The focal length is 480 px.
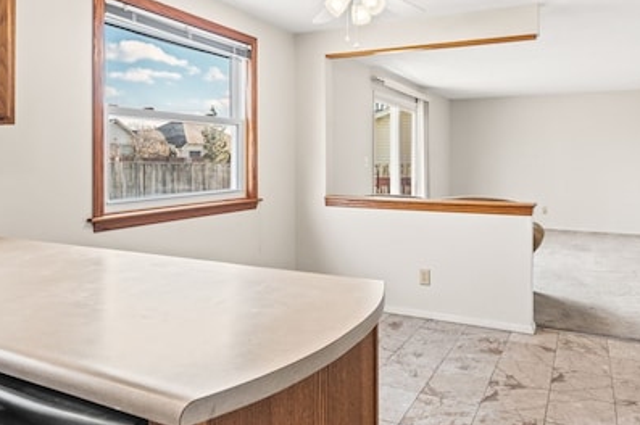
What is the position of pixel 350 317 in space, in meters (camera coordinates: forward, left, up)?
(0.94, -0.06, -0.20)

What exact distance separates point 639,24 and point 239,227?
348 cm

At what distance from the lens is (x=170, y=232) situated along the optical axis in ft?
9.85

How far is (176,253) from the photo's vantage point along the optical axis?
10.1 ft

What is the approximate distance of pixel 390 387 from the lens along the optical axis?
8.38ft

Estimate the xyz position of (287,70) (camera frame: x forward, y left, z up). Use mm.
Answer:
(3919, 256, 1196)

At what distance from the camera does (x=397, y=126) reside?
621 cm

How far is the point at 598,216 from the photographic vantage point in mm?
7061

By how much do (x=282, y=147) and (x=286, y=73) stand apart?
62 cm

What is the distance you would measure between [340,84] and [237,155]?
1493mm

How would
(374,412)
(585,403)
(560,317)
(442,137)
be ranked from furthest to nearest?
1. (442,137)
2. (560,317)
3. (585,403)
4. (374,412)

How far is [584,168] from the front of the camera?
710cm

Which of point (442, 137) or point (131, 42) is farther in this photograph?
point (442, 137)

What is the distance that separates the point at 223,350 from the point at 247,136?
291 cm

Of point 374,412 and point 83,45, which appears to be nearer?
point 374,412

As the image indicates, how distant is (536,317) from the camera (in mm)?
3482

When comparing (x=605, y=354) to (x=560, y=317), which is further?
(x=560, y=317)

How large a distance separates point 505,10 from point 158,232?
272 cm

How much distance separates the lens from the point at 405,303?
368 cm

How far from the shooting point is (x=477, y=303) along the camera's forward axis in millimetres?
3380

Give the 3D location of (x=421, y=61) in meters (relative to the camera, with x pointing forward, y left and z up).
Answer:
(4.85, -1.09, 1.61)

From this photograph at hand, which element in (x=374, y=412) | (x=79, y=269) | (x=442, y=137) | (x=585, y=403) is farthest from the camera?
(x=442, y=137)

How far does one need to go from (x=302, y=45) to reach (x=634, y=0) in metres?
2.51
